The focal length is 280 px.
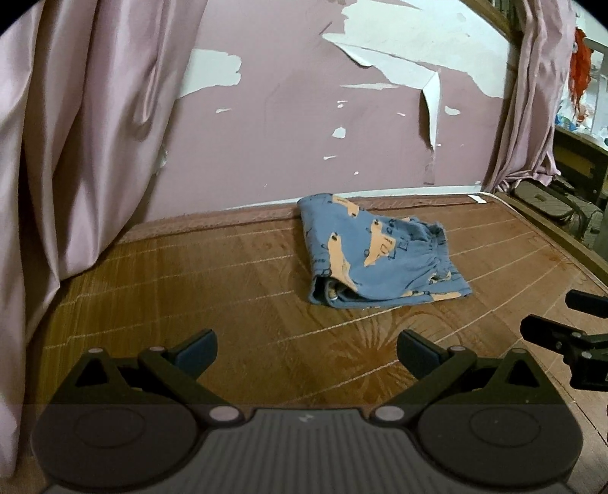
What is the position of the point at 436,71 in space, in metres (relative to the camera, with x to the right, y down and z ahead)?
(0.288, -0.430, 0.484)

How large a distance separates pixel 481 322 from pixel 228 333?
0.313 metres

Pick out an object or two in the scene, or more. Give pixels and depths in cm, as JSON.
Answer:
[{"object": "woven mat", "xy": [228, 288], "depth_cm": 32.3}, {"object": "peeling pink wall", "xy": [288, 125], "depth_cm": 45.0}]

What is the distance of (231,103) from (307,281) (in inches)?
11.88

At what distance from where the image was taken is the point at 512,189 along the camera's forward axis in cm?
70.3

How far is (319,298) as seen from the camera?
0.317 metres

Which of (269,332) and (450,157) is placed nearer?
(269,332)

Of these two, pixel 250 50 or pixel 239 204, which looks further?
pixel 239 204

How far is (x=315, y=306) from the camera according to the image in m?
0.316

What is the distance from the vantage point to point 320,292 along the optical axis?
1.043 feet

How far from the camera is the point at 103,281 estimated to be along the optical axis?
0.299 metres

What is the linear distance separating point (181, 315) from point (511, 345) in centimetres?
40.2

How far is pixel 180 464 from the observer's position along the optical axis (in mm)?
39

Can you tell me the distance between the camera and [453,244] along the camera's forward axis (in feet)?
1.559

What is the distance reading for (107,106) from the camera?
24.1 centimetres

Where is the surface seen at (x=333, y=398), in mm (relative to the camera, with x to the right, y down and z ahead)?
(23, 118, 228)

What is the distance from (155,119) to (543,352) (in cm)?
60.6
